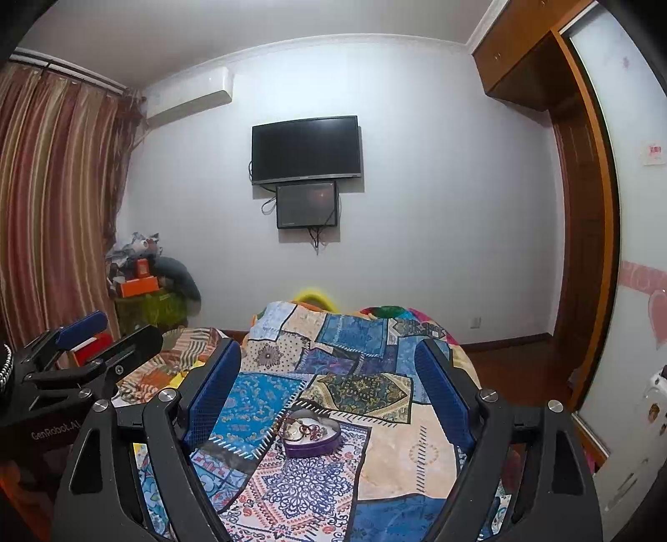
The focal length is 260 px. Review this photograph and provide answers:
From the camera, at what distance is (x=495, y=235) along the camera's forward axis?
1533 mm

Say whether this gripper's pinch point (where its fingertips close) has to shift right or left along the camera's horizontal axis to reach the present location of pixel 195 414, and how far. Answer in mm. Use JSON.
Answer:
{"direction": "left", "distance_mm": 45}

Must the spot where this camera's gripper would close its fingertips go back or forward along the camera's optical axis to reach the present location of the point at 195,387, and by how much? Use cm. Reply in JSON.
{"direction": "back", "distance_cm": 5.0}

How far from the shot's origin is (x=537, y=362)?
1.363 m

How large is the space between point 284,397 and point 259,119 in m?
1.790

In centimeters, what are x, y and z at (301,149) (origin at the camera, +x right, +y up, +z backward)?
(-15.3, 81.9, -151.8)

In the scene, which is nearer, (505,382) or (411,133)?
(505,382)

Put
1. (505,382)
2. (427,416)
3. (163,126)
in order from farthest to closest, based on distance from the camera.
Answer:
(163,126)
(505,382)
(427,416)

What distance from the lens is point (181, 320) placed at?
1.755 metres

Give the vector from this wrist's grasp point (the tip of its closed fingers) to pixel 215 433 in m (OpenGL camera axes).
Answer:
(-0.193, -0.237, -0.229)

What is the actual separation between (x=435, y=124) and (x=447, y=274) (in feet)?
3.456

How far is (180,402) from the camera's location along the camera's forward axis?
71 millimetres

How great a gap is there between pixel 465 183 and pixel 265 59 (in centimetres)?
178.7

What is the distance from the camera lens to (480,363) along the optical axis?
5.019 ft

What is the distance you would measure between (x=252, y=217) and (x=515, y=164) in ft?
6.559

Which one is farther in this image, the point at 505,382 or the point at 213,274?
the point at 213,274

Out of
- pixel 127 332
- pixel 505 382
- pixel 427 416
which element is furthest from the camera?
pixel 127 332

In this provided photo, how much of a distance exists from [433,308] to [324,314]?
98.5 cm

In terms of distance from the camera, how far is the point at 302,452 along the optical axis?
1.106ft

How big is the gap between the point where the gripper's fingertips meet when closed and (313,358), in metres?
0.723

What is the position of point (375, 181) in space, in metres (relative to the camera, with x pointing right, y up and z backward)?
(0.325, 0.612, -1.573)

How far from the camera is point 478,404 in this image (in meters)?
0.073

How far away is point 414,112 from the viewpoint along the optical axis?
144.8cm

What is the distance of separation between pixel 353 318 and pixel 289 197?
92.9 centimetres

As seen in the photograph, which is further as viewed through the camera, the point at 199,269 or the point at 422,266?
the point at 199,269

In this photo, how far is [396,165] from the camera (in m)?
1.536

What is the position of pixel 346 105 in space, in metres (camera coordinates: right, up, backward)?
(0.147, 1.177, -1.492)
